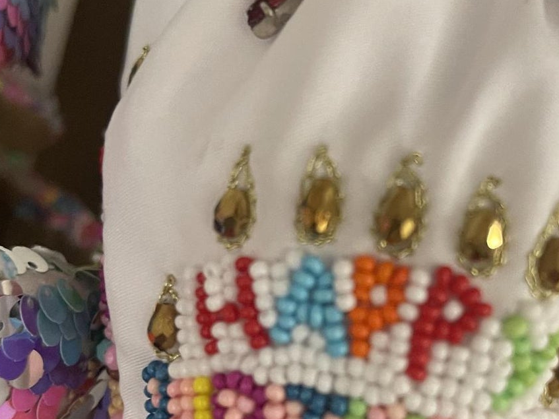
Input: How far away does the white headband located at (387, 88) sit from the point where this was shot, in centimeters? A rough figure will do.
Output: Roughly 15 centimeters
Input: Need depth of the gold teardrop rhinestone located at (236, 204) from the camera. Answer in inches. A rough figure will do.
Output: Roughly 6 inches
